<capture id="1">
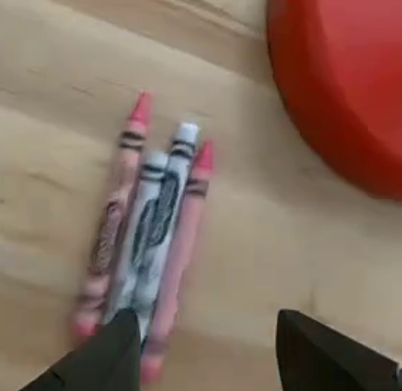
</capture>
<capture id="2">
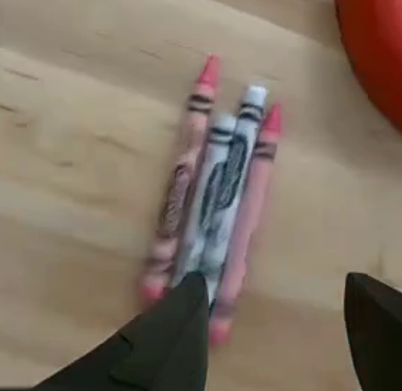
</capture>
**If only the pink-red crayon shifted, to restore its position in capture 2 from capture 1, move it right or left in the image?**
Right.

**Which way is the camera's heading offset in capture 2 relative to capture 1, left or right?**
Left.

